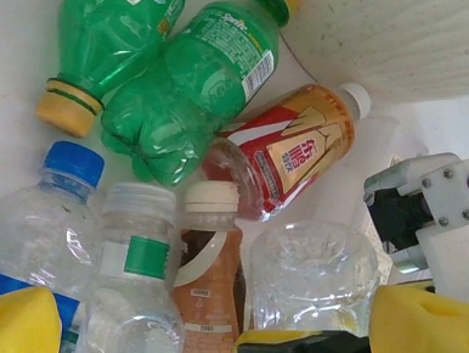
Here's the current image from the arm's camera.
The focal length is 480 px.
[request] Moving the blue-capped bottle @ x=47, y=207 toward the white-capped amber bottle @ x=205, y=304: is that a move to the left or to the right in this view? Return JSON.
[reply] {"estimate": "right"}
[request] Which direction should the gripper move sideways to give the red-labelled amber bottle @ x=284, y=145 a wide berth? Return JSON.
[reply] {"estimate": "left"}
[request] Which way, up or down in the image, would the red-labelled amber bottle @ x=284, y=145 have to slide to end up at the blue-capped bottle @ x=47, y=207? Return JSON.
[reply] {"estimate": "down"}
[request] If someone slid the white-capped amber bottle @ x=205, y=304 over to the red-labelled amber bottle @ x=284, y=145, would it travel up or down in the frame? Return JSON.
[reply] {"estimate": "up"}
